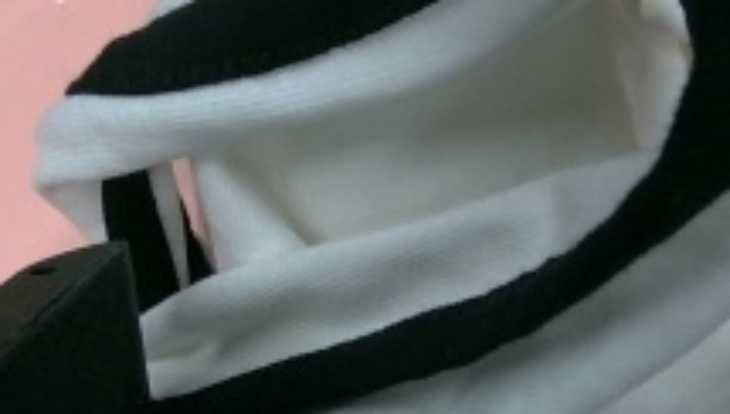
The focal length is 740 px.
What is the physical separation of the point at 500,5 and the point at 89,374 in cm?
5.7

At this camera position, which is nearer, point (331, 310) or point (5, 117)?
point (331, 310)

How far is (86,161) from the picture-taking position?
92 millimetres

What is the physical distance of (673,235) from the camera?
62 millimetres

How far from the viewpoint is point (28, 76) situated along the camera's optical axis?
0.184 m

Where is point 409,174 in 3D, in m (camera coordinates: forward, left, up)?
(0.083, -0.005, 0.003)

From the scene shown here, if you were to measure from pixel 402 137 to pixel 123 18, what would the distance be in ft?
0.399

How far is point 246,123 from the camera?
0.258 ft

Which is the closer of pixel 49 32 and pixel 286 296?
pixel 286 296

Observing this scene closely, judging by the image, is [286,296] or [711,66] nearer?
[711,66]

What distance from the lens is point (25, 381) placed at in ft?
0.227

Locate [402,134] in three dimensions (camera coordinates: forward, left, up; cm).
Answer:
(8.2, -0.4, 0.8)

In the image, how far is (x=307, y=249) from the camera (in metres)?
0.081

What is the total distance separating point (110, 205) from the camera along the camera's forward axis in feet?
0.318

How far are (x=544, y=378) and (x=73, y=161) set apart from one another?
6.2cm

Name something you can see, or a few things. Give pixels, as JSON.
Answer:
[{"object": "white garment", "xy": [544, 269]}, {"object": "black trim band", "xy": [511, 320]}]

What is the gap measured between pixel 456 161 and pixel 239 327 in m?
0.031

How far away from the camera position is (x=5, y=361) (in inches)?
2.63
